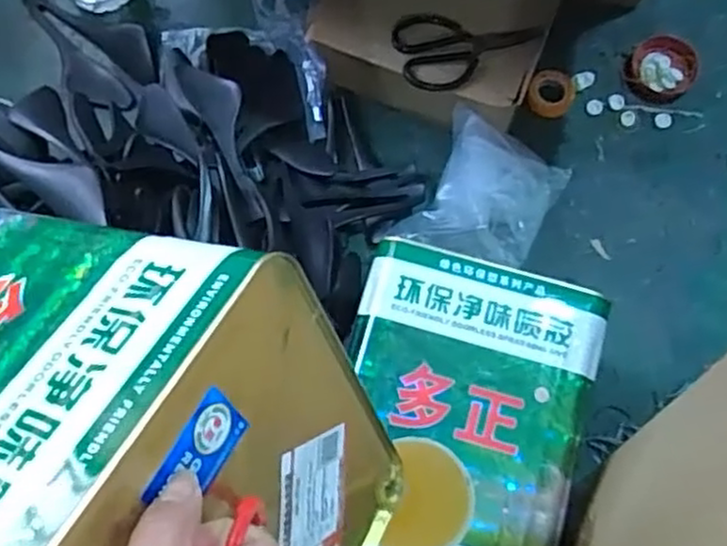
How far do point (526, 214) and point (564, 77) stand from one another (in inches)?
8.37

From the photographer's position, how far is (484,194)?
2.912ft

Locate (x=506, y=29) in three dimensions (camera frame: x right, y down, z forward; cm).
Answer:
(17.5, -29.7, 88.4)

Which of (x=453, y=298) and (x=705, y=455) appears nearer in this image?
(x=705, y=455)

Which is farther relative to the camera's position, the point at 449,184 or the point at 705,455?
the point at 449,184

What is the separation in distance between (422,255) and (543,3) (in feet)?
1.238

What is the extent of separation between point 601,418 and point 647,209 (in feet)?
0.917

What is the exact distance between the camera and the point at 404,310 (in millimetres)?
688

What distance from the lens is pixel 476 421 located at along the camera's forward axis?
659mm

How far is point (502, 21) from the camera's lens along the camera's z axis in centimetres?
88.2

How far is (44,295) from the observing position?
0.365 m

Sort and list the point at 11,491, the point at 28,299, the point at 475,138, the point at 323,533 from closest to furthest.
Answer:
1. the point at 11,491
2. the point at 28,299
3. the point at 323,533
4. the point at 475,138

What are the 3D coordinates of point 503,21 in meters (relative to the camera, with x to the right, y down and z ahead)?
(0.171, -0.307, 0.882)

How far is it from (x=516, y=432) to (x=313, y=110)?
1.604 feet

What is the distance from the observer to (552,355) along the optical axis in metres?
0.673

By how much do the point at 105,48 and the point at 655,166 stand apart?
79.9 centimetres

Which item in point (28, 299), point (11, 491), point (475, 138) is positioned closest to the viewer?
point (11, 491)

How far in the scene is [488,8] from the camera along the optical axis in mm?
881

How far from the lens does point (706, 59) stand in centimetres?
97.7

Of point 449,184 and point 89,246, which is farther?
point 449,184

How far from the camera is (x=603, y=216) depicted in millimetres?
945

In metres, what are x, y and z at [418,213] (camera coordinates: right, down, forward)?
(0.069, -0.075, 0.911)

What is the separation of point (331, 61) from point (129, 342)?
669 millimetres
